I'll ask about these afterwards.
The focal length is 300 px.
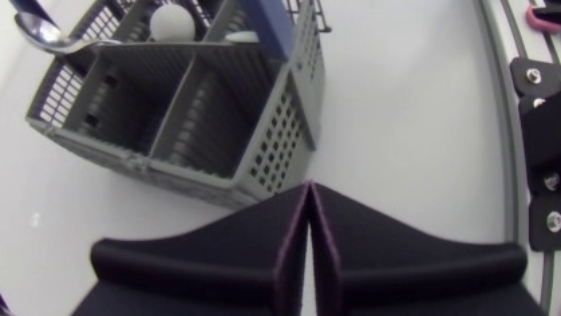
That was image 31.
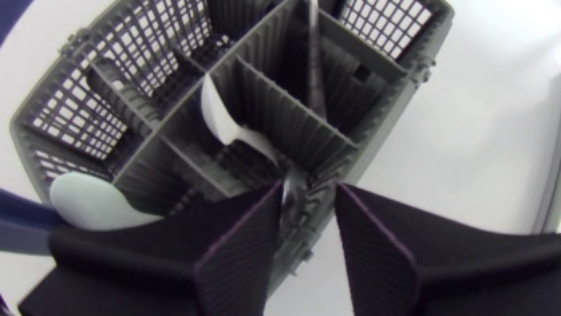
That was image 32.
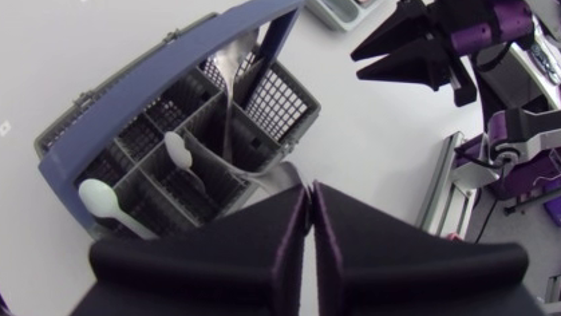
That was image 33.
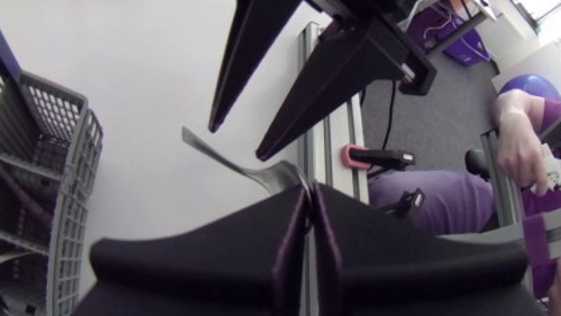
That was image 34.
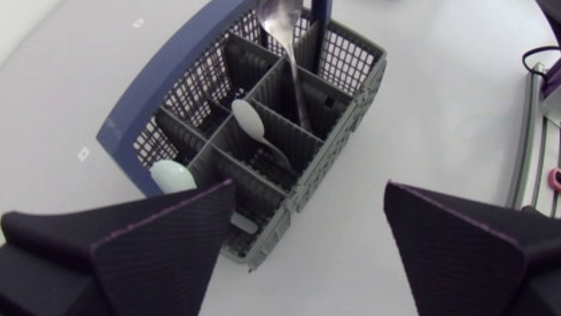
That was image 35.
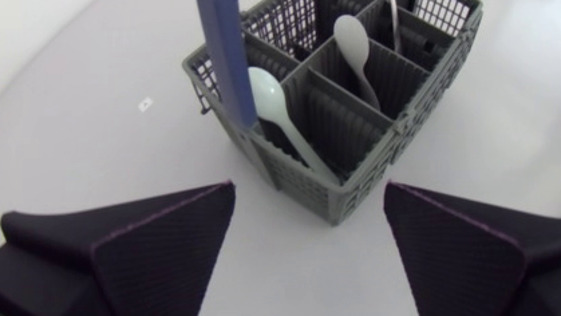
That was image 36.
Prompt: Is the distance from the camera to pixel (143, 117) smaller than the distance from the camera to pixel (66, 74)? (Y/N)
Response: Y

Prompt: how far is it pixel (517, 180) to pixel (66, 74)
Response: 0.656m

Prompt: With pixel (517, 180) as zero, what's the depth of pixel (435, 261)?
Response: -0.179m

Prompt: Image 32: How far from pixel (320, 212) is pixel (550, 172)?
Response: 0.329m

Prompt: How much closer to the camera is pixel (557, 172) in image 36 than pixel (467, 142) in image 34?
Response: 1.787m

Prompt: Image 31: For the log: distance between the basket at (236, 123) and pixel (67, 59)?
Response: 0.190m

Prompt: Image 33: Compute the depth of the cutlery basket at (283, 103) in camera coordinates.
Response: 0.315m

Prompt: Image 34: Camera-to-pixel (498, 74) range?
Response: 2.929m

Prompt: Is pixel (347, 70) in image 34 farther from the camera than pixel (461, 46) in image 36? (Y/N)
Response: N

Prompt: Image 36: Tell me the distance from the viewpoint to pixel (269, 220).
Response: 0.273m

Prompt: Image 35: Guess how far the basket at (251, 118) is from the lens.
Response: 0.220m

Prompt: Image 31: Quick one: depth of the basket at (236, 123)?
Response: 0.245m

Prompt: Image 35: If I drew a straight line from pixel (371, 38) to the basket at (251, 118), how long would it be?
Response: 0.287m

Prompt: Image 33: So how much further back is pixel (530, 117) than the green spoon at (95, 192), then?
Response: 0.167m

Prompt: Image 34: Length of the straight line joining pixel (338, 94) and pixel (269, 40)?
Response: 0.041m

